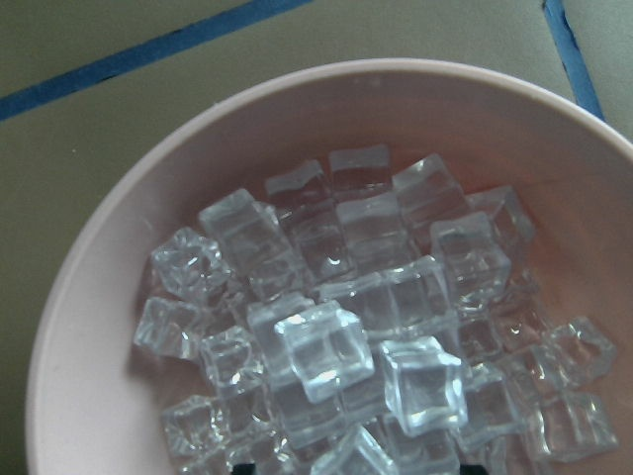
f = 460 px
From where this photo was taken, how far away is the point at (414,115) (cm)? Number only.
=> 14.7
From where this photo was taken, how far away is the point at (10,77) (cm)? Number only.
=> 21.6
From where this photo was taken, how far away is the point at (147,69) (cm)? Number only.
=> 21.6
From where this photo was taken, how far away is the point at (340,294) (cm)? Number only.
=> 16.2
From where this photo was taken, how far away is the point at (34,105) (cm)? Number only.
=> 21.6
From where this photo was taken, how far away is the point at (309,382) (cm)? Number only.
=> 13.6
